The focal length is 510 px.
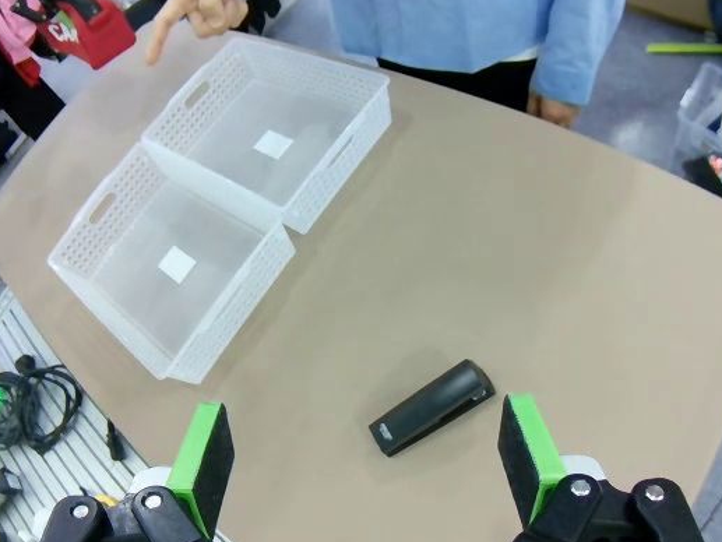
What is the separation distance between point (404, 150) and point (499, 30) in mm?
208

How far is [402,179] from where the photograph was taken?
59.7 centimetres

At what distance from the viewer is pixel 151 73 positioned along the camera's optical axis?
0.853 metres

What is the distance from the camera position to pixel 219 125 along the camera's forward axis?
0.723 m

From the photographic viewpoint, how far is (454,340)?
0.498m

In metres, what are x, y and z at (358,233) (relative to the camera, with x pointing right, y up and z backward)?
(-0.003, 0.042, -0.580)

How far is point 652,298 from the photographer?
18.13 inches

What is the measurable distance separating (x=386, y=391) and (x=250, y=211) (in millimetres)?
258

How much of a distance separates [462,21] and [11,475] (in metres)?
1.009

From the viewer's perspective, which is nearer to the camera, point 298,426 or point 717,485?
point 298,426

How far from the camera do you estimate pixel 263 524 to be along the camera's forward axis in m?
0.462

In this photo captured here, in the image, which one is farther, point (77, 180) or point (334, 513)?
point (77, 180)

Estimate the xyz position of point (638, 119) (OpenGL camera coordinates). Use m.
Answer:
(1.015, 0.551, -1.607)

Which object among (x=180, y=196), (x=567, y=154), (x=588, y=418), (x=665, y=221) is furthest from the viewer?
(x=180, y=196)

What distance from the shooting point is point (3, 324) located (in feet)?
2.859

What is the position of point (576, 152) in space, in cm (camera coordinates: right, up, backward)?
(25.4, 13.9, -55.3)

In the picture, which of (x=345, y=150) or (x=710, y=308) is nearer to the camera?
(x=710, y=308)

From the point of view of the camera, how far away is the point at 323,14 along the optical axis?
2307 millimetres

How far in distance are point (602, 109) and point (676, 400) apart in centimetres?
155.4

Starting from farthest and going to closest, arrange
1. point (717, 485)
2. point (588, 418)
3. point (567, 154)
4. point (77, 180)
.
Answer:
point (717, 485) → point (77, 180) → point (567, 154) → point (588, 418)

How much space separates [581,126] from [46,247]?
5.490 feet

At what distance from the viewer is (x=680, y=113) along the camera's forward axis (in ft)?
4.568

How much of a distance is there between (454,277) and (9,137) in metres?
3.198
